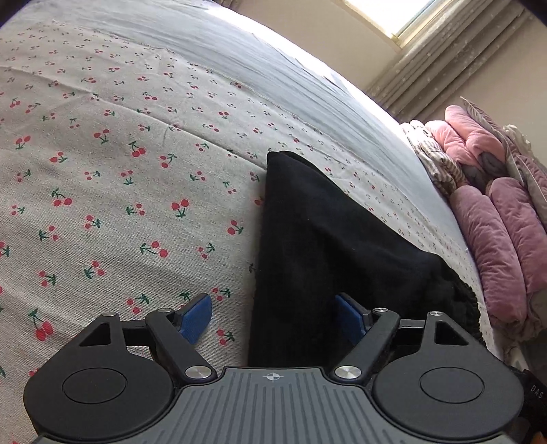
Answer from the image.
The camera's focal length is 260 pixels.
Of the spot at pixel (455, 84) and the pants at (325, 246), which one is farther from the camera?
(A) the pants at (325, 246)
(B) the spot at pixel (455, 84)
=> (B) the spot at pixel (455, 84)
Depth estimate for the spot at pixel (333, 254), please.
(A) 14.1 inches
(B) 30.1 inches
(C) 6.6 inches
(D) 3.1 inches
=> (C) 6.6 inches
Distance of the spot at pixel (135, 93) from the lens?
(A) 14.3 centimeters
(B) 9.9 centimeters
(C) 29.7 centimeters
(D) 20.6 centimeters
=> (D) 20.6 centimeters
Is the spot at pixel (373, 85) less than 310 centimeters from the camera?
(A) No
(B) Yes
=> (B) Yes
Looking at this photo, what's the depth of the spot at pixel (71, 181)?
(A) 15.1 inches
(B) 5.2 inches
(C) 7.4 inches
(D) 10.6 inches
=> (B) 5.2 inches
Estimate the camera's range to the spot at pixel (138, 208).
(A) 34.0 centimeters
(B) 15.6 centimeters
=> (B) 15.6 centimeters
